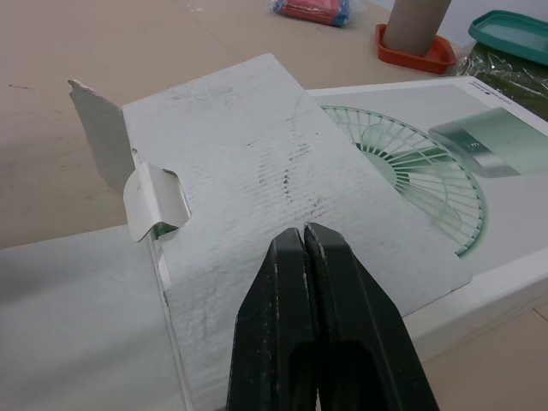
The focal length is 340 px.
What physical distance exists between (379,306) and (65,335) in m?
0.168

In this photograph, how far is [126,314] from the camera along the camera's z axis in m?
0.179

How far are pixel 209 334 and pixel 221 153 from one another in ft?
0.243

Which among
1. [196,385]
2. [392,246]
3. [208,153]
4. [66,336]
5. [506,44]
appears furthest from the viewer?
[506,44]

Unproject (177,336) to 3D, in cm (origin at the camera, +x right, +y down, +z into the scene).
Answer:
(-2.8, 3.6, 9.5)

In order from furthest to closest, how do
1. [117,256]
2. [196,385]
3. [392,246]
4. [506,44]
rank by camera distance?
[506,44]
[117,256]
[392,246]
[196,385]

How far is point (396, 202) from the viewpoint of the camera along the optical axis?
0.120 m

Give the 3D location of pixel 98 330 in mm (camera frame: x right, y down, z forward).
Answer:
(-91, 63, 172)

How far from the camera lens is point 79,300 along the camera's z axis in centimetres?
18.1

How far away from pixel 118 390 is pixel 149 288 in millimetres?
53

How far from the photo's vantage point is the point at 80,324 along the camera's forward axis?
173mm

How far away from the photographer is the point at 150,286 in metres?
0.192

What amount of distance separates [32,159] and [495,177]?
29.9 centimetres

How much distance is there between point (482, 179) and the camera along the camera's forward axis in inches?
6.36

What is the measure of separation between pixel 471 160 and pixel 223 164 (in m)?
0.127

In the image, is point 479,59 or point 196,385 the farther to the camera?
point 479,59

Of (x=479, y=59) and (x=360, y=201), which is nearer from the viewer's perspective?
(x=360, y=201)

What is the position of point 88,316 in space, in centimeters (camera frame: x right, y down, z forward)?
(-9.8, 5.7, 17.6)

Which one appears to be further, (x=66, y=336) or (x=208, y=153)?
(x=66, y=336)

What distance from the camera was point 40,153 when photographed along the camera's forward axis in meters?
0.251

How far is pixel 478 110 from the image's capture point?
0.213 m

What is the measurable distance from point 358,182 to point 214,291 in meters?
0.066

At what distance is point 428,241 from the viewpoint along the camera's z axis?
109 mm
